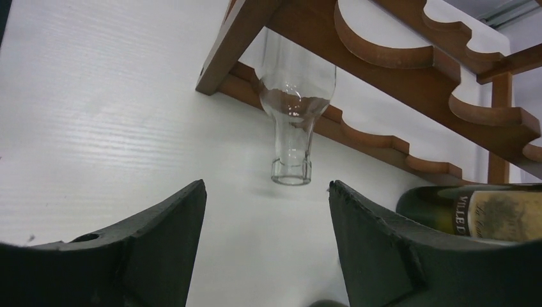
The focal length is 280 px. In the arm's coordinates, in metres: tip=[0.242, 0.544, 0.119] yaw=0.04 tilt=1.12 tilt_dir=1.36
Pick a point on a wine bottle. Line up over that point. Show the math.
Wine bottle: pixel (484, 211)
Where the gripper would land: (212, 192)
Error right in the image ≈ 0.222 m
Error up in the image ≈ -0.018 m
Image right, in the arm's axes = (cos(yaw), sin(yaw)) = (cos(0.04), sin(0.04)) = (0.999, 0.040)
Image up, in the arm's axes = (-sin(yaw), cos(yaw)) = (-0.040, 0.999)
Move = error right × image right + error up × image up = 0.222 × (0.999, 0.040) + (-0.018) × (-0.040, 0.999) = (0.222, -0.009) m
Target = tip + move = (0.242, 0.544) + (0.222, -0.009) = (0.464, 0.535) m
Length of the move = √(0.222² + (-0.009)²) = 0.222 m
Lined up to begin with (within 0.02 m)? 0.222 ≥ 0.02, so no
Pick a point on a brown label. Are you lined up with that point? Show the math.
Brown label: pixel (501, 212)
Where the gripper would land: (212, 192)
Error right in the image ≈ 0.221 m
Error up in the image ≈ -0.019 m
Image right, in the arm's axes = (cos(yaw), sin(yaw)) = (cos(0.04), sin(0.04)) = (0.999, 0.040)
Image up, in the arm's axes = (-sin(yaw), cos(yaw)) = (-0.040, 0.999)
Move = error right × image right + error up × image up = 0.221 × (0.999, 0.040) + (-0.019) × (-0.040, 0.999) = (0.222, -0.010) m
Target = tip + move = (0.242, 0.544) + (0.222, -0.010) = (0.464, 0.534) m
Length of the move = √(0.222² + (-0.010)²) = 0.222 m
Lined up (within 0.02 m)? 0.222 ≥ 0.02, so no
